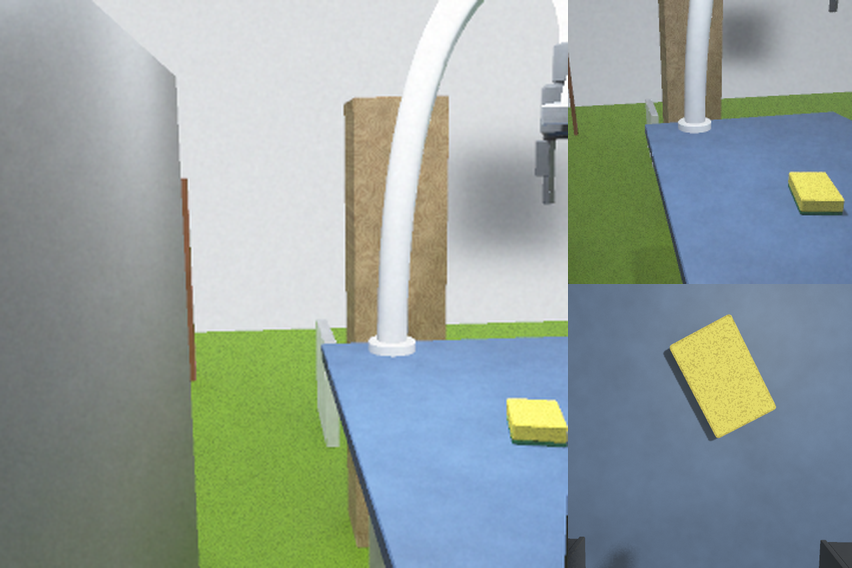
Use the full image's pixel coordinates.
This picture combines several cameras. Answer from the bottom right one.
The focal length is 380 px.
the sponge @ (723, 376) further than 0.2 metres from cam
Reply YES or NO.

YES.

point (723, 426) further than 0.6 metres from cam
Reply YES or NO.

NO.

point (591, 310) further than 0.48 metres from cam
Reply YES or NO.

NO.

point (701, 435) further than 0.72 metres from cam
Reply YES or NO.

NO.

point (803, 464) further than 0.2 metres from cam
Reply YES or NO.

YES.

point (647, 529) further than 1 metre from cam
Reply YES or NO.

NO.

